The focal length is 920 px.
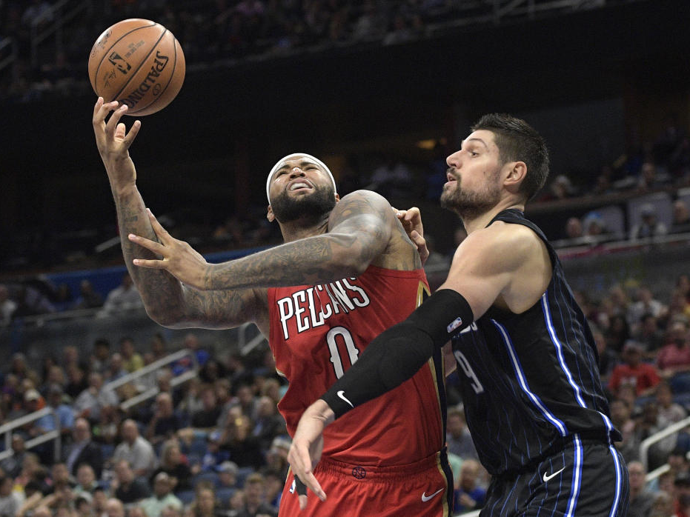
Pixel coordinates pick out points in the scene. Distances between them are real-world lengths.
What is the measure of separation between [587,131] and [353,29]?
5.50 meters

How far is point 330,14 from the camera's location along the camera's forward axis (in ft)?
60.4

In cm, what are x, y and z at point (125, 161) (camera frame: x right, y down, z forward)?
(-92, -41, 388)

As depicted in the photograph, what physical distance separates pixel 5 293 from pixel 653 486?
13345 millimetres

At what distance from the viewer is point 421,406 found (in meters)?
3.74

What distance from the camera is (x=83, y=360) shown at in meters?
16.3

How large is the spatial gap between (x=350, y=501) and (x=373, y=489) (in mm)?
102

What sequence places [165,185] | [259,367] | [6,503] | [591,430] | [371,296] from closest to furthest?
[591,430] → [371,296] → [6,503] → [259,367] → [165,185]

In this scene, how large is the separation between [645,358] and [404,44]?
329 inches

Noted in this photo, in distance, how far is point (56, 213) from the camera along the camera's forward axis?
23947mm

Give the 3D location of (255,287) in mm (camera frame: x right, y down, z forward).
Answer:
(-312, 99, 3217)

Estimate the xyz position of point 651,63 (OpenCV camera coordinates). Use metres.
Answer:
(6.31, -4.02, 19.02)

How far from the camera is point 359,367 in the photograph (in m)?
2.80

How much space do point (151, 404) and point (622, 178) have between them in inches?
348

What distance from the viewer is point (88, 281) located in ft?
61.3

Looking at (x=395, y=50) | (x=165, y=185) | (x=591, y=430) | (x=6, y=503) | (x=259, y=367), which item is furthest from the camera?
(x=165, y=185)

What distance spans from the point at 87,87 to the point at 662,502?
15043mm

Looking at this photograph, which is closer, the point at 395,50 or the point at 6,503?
the point at 6,503

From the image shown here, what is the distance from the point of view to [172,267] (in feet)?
10.8

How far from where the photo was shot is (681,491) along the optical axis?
7.59m

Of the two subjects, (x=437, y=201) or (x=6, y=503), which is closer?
(x=6, y=503)

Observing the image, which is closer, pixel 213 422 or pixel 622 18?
pixel 213 422

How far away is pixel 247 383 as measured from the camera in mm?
12666
